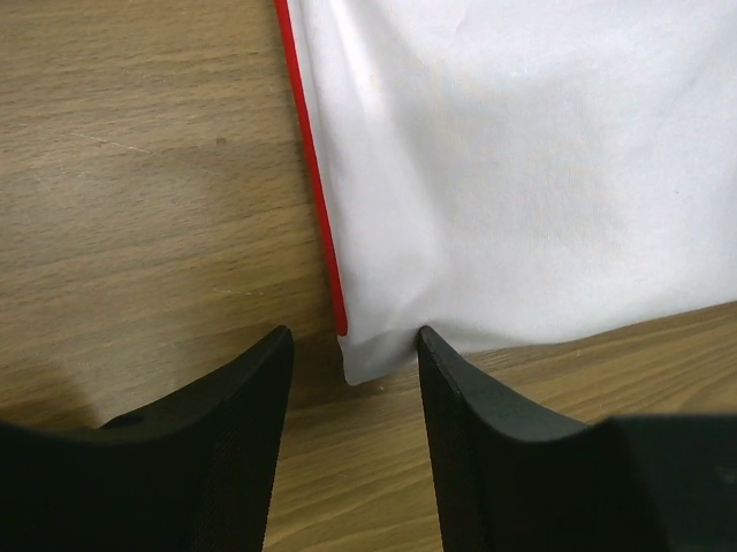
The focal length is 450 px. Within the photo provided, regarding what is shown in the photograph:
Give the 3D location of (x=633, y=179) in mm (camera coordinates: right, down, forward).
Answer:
(88, -34, 149)

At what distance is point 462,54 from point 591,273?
0.272 feet

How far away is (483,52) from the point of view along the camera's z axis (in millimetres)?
134

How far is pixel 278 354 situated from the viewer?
4.97 inches

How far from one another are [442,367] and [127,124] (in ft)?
0.37

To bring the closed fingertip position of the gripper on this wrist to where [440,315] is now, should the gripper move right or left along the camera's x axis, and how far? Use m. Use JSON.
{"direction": "right", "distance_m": 0.029}

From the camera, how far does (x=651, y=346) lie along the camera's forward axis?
0.620 feet

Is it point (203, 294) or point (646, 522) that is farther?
point (203, 294)

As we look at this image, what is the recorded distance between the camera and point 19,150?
12.5 cm

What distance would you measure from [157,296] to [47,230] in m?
0.04

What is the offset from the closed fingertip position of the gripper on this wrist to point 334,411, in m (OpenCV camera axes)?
(-0.007, 0.028, 0.013)

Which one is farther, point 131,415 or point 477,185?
point 477,185

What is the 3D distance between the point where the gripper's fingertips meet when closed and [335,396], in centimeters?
2.6

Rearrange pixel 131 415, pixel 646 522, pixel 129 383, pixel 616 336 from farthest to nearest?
1. pixel 616 336
2. pixel 129 383
3. pixel 131 415
4. pixel 646 522

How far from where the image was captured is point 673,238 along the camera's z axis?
155 mm

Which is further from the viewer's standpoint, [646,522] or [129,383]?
[129,383]

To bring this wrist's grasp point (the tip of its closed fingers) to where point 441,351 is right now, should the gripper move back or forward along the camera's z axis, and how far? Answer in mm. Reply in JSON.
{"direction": "back", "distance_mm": 30}

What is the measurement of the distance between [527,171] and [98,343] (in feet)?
0.48

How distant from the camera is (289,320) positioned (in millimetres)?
152

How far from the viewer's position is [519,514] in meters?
0.06

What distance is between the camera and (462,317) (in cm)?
15.1

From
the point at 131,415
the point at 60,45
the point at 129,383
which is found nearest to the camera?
the point at 131,415

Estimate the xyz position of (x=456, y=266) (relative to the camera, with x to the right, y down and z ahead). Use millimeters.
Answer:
(28, -5, 148)

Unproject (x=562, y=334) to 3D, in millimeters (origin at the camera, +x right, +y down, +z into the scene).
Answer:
(67, 18, 157)

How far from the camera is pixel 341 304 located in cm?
14.3

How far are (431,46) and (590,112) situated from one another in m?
0.06
